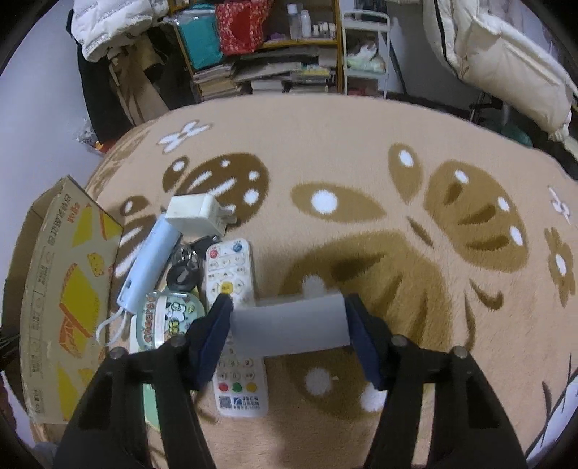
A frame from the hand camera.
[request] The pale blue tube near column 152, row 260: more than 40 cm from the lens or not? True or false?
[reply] false
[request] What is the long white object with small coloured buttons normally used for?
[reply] Controlling a device remotely
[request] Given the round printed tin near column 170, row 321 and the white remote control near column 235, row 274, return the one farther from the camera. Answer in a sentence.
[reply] Of the round printed tin near column 170, row 321 and the white remote control near column 235, row 274, the more distant from the viewpoint is the white remote control.
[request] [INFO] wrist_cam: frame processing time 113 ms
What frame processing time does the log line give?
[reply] 113 ms
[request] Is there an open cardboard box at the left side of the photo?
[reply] Yes, an open cardboard box is at the left side.
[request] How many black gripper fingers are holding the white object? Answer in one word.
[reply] Two
